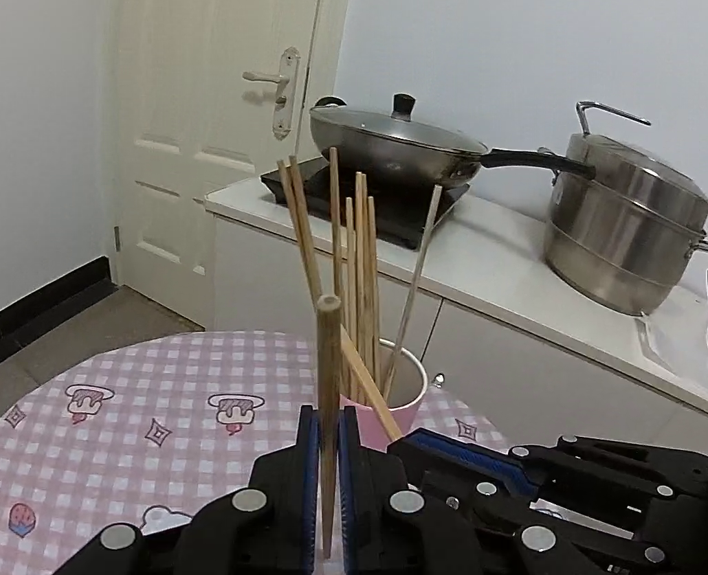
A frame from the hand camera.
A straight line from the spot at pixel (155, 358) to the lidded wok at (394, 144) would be 42.7 cm long.
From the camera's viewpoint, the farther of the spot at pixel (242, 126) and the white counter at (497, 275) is the spot at pixel (242, 126).
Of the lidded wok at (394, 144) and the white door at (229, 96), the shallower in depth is the lidded wok.
